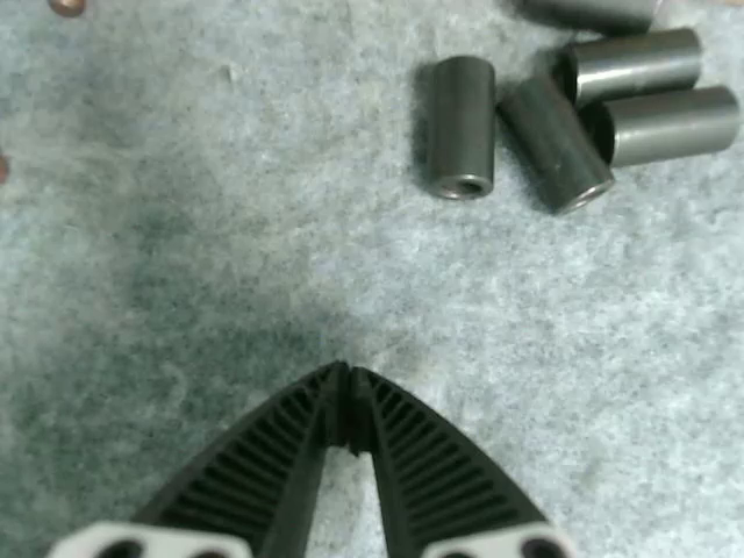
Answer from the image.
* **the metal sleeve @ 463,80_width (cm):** 1.7
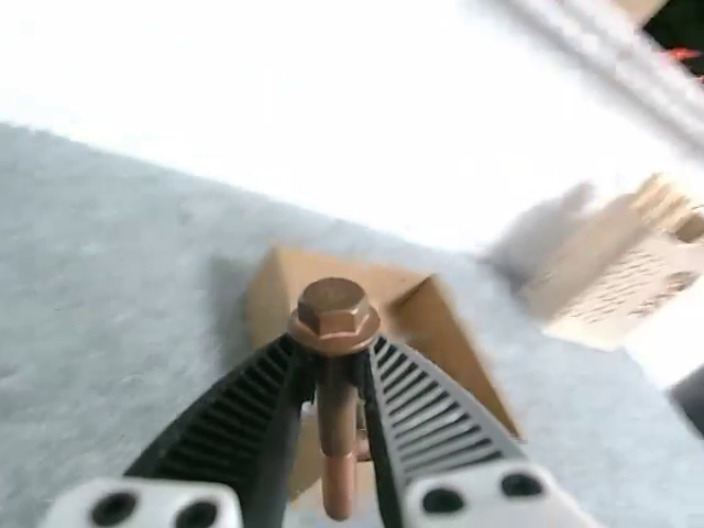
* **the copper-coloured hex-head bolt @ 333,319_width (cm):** 1.9
